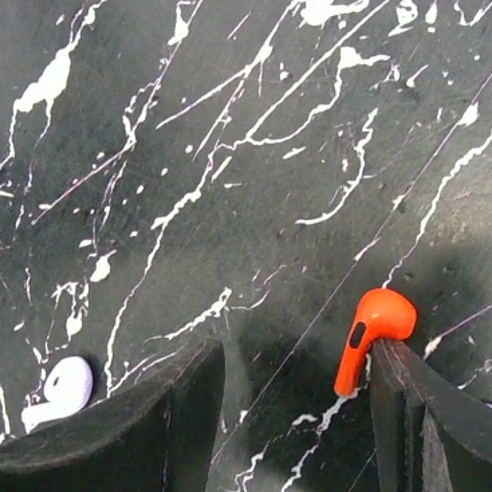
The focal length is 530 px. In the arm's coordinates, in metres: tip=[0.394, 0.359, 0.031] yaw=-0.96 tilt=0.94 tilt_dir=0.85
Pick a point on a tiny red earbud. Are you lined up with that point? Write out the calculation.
Tiny red earbud: pixel (385, 314)
Spot straight below the gripper: (308, 345)
Gap right in the image ~ 0.025 m
Gap up in the image ~ 0.009 m
Image right, in the arm's axes = (cos(yaw), sin(yaw)) = (cos(-0.96), sin(-0.96)) = (0.574, -0.819)
Image up, in the arm's axes = (-sin(yaw), cos(yaw)) = (0.819, 0.574)
Move = gap right * image right + gap up * image up = 0.025 * (0.574, -0.819) + 0.009 * (0.819, 0.574) = (0.022, -0.015) m
Target = tip + move = (0.394, 0.359) + (0.022, -0.015) = (0.416, 0.344) m
Distance to move = sqrt(0.022**2 + (-0.015)**2) = 0.027 m
Lined up (within 0.02 m)? 0.027 >= 0.02, so no
